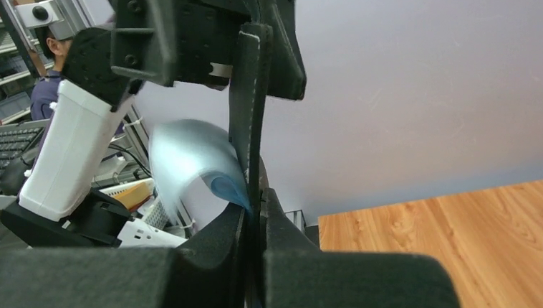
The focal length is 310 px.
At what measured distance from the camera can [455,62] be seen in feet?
1.896

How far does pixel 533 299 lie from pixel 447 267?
115mm

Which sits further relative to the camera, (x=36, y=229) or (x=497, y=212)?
(x=497, y=212)

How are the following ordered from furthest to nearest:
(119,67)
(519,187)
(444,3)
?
(519,187) > (444,3) > (119,67)

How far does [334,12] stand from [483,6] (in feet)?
0.842

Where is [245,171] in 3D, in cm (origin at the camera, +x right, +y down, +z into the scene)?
(-1.0, 0.6, 11.6)

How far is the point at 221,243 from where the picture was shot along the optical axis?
81mm

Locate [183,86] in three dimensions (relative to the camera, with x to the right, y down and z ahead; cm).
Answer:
(-18.1, -13.9, 63.5)

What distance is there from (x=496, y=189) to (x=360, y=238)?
0.310m

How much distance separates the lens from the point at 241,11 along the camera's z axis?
0.683 feet

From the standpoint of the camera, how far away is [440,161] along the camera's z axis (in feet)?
2.207

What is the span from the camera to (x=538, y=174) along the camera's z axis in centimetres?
66.6

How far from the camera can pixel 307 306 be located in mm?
30

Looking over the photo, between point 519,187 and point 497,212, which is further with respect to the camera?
point 519,187

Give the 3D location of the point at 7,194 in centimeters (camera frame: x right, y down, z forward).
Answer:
(-39.2, 6.1, 45.2)

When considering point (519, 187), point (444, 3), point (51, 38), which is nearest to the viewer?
point (444, 3)

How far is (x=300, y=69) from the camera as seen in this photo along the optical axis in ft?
0.529

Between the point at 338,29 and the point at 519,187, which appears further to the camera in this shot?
the point at 519,187

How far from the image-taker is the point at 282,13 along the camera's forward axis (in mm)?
184

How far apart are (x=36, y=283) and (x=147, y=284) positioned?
0.038 feet

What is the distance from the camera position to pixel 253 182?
11.3cm

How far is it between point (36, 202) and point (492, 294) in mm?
642

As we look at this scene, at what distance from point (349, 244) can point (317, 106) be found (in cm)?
29.3
